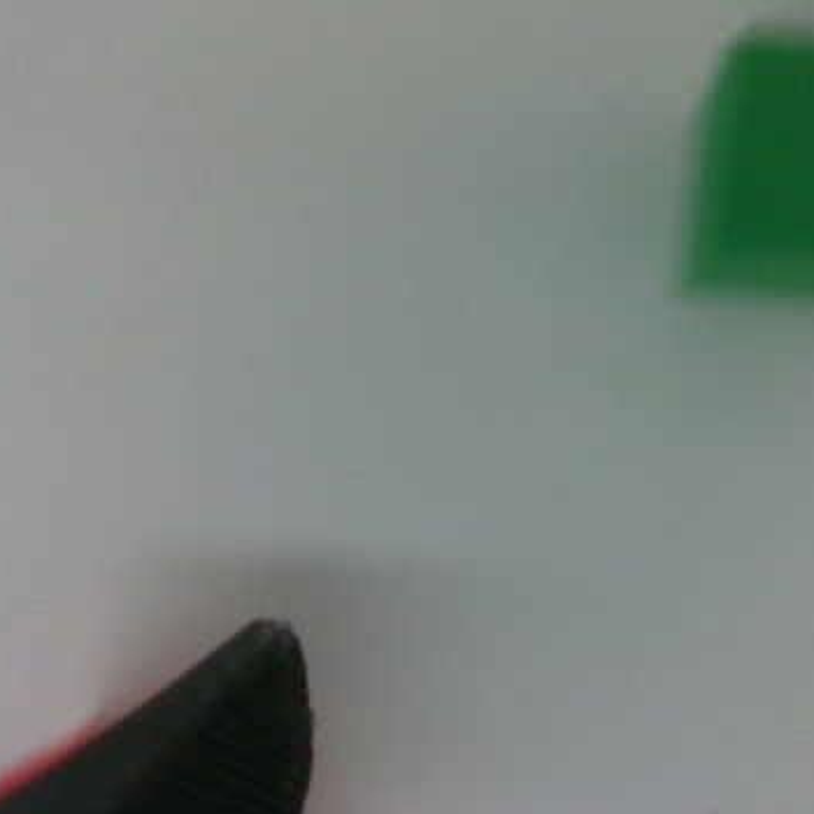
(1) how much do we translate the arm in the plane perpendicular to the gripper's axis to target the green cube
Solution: Right 2.0 in; up 1.3 in.
